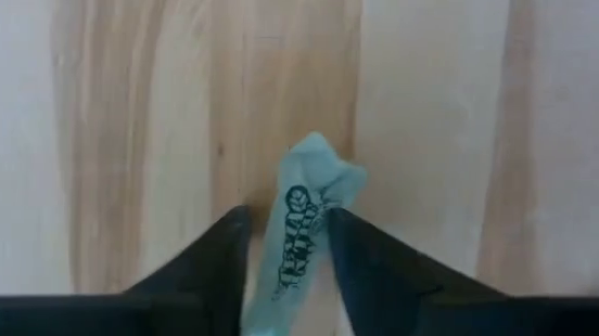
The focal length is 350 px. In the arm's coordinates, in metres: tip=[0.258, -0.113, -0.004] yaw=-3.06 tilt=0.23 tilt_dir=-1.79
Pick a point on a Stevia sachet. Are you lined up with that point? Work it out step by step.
Stevia sachet: pixel (300, 233)
Spot straight below the gripper: (289, 222)
Gap right in the picture ≈ 0.000 m
Gap up in the picture ≈ 0.001 m
Picture right, in the arm's axes = (cos(yaw), sin(yaw)) = (cos(-3.06), sin(-3.06)) = (-0.997, -0.082)
Picture up, in the arm's axes = (-sin(yaw), cos(yaw)) = (0.082, -0.997)
Move = gap right × picture right + gap up × picture up = 0.000 × (-0.997, -0.082) + 0.001 × (0.082, -0.997) = (0.000, -0.001) m
Target = tip + move = (0.258, -0.113) + (0.000, -0.001) = (0.258, -0.114) m
Distance to move = √(0.000² + (-0.001)²) = 0.001 m
Lined up (within 0.02 m)? 0.001 < 0.02, so yes
